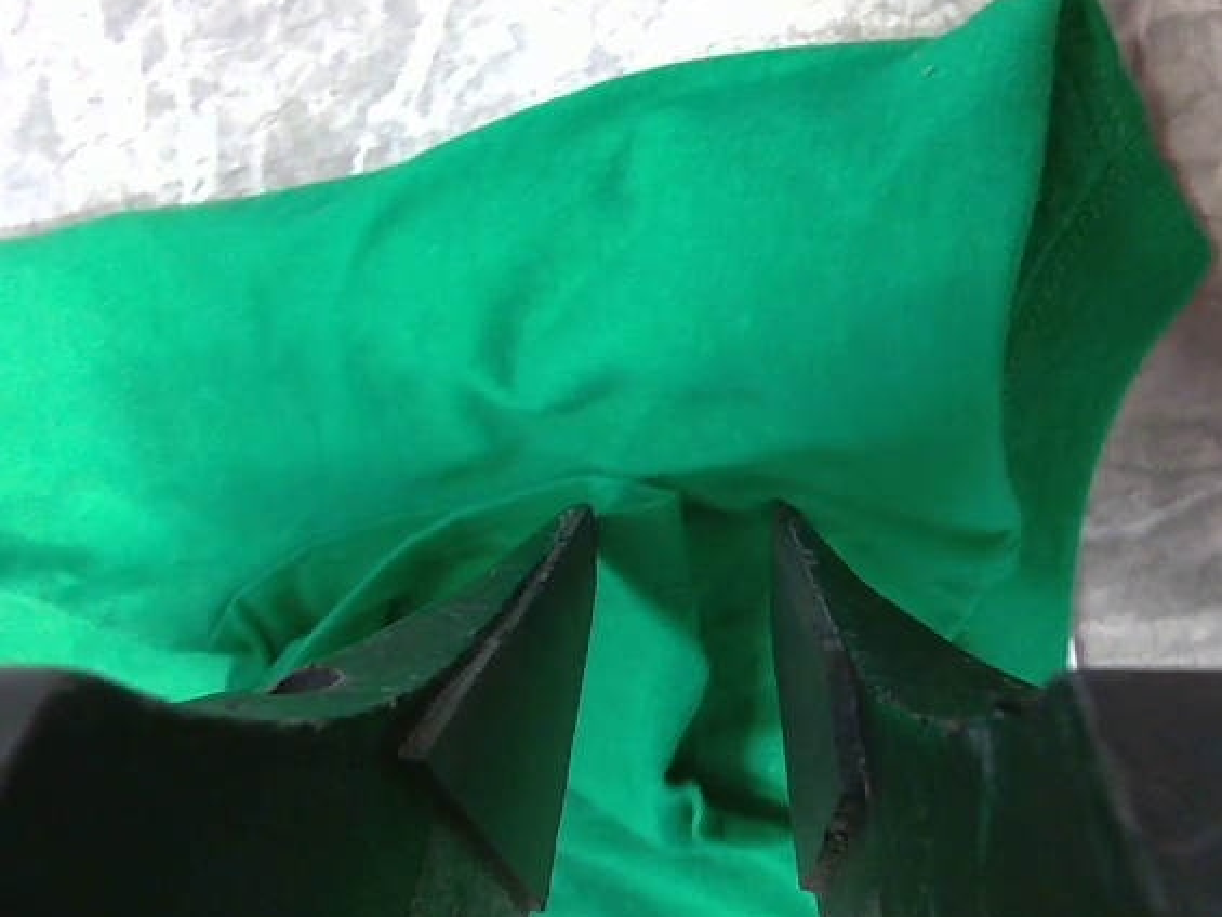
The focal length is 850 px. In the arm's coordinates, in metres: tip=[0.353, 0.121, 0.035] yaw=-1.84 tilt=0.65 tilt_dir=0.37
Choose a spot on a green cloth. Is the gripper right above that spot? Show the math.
Green cloth: at (861, 284)
Spot straight below the gripper: (700, 507)
Offset right in the picture ≈ 0.032 m
Offset up in the picture ≈ 0.047 m
Picture right, in the arm's axes = (cos(yaw), sin(yaw)) = (cos(-1.84), sin(-1.84)) = (-0.266, -0.964)
Picture up, in the arm's axes = (-sin(yaw), cos(yaw)) = (0.964, -0.266)
Move = offset right × picture right + offset up × picture up = 0.032 × (-0.266, -0.964) + 0.047 × (0.964, -0.266) = (0.037, -0.043) m
Goal = tip + move = (0.353, 0.121) + (0.037, -0.043) = (0.390, 0.078) m
Length of the move = √(0.037² + (-0.043)²) = 0.057 m
Lined up (within 0.02 m)? 0.057 ≥ 0.02, so no
